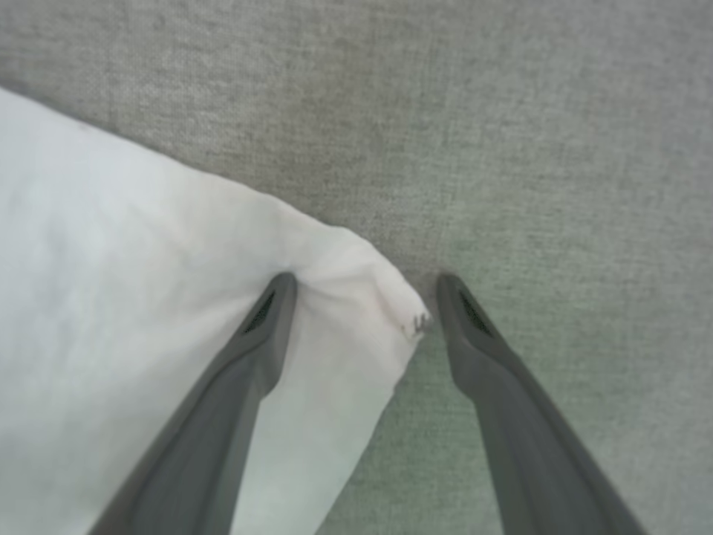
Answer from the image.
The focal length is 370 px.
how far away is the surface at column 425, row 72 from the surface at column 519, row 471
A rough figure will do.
Around 10 centimeters, point to point.

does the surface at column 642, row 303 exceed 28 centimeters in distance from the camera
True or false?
False.

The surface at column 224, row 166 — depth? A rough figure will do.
About 10 centimeters.

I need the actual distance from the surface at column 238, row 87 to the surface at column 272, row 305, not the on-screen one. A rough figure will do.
6 centimeters

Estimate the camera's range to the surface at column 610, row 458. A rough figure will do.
The surface at column 610, row 458 sits about 13 centimeters away.

